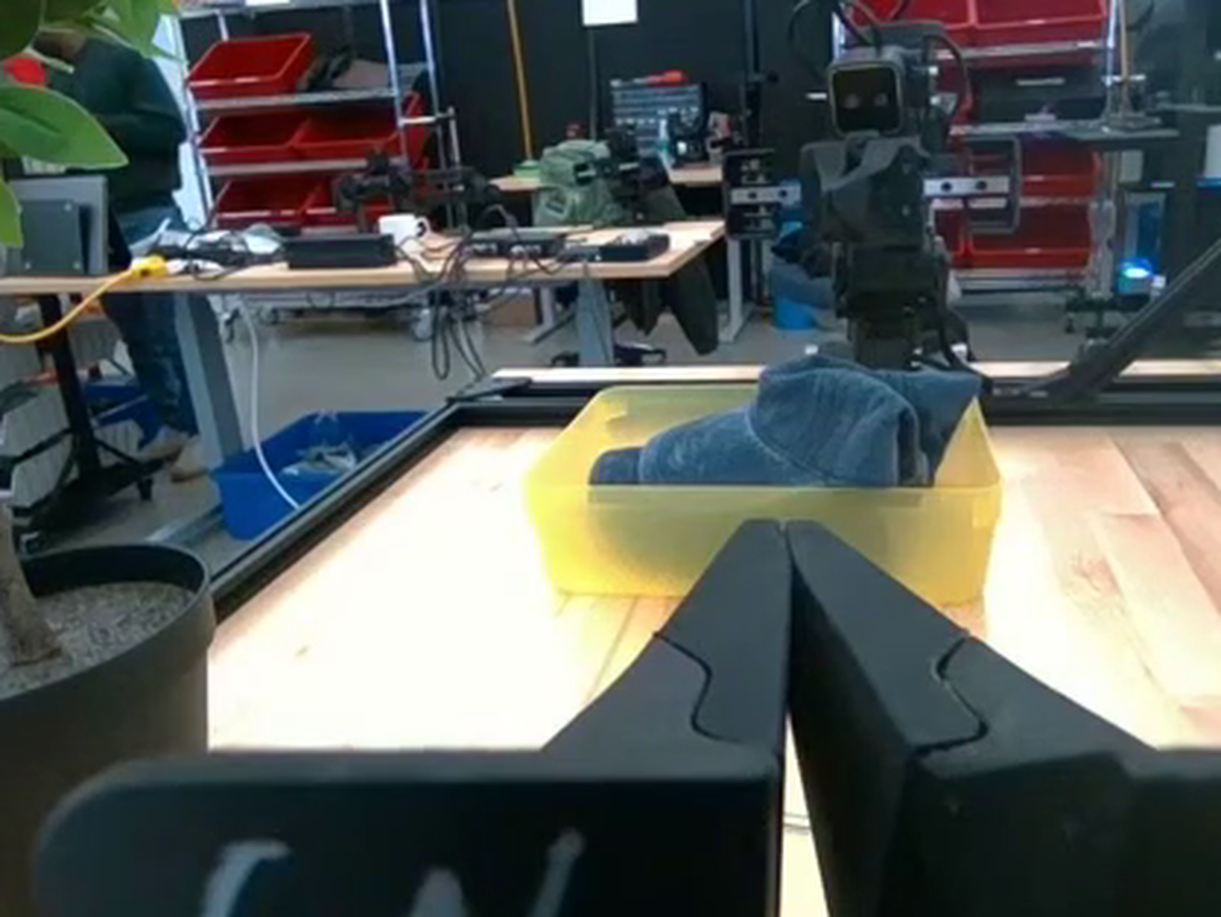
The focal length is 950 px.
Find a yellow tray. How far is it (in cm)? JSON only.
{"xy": [629, 538], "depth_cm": 51.4}
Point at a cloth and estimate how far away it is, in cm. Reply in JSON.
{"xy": [845, 424], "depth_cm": 49.7}
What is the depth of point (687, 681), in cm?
6.8
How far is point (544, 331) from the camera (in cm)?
419.5
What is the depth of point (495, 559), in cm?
57.7
